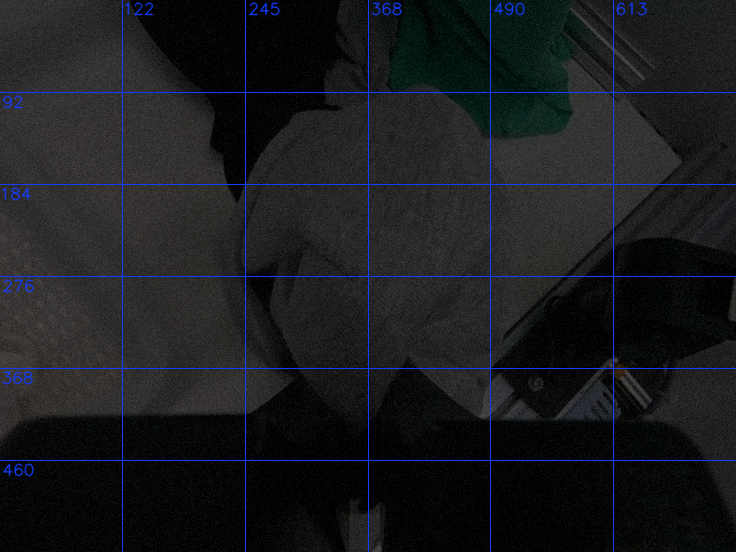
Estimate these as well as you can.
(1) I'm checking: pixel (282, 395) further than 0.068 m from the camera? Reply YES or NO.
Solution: YES
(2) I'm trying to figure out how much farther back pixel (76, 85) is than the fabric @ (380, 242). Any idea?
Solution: About 0.315 m.
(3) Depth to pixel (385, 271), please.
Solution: Its depth is about 0.087 m.
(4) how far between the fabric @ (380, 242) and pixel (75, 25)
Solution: They're about 0.488 m apart.
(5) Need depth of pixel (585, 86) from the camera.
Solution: I'd say 0.522 m.
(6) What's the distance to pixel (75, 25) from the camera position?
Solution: Approximately 0.417 m.
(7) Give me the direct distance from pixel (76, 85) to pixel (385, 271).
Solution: Somewhere around 0.453 m.
